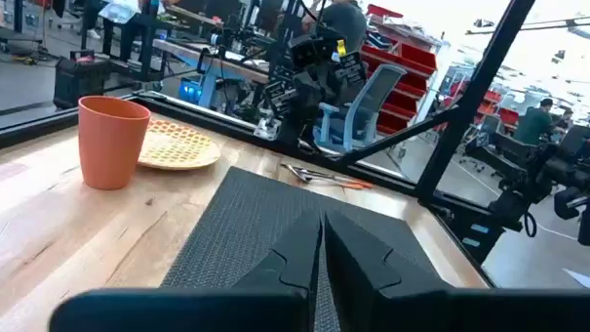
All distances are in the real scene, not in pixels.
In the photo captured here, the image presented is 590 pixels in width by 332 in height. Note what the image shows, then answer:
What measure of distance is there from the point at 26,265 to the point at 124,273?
0.08 metres

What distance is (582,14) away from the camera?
3909 millimetres

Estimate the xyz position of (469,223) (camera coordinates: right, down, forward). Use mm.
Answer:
(447, 146, 803)

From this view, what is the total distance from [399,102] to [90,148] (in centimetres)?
498.6

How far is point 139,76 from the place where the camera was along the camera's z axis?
3.31 meters

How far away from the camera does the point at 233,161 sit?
0.62 meters

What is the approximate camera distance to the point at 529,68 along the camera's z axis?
421.8 centimetres

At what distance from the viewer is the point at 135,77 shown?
335.2 cm

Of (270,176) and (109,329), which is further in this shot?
(270,176)

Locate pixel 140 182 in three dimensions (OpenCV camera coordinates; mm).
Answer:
(-218, 23, 444)

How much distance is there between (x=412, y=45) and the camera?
4633mm

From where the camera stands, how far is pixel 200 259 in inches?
13.50

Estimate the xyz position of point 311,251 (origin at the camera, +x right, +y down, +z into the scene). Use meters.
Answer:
(0.004, 0.020, 0.073)

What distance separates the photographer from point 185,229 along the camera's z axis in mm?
379

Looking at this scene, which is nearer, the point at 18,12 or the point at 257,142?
the point at 257,142

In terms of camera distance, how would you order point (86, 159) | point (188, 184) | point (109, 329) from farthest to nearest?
point (188, 184), point (86, 159), point (109, 329)

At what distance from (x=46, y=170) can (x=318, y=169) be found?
51.1 cm

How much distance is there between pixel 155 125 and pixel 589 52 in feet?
17.24

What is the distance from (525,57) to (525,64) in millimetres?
102

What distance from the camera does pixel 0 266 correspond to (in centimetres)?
25.8

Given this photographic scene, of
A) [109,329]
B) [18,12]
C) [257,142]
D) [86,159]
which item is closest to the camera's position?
[109,329]

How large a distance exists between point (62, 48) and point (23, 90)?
1.55 metres

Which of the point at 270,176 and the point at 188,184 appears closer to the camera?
the point at 188,184
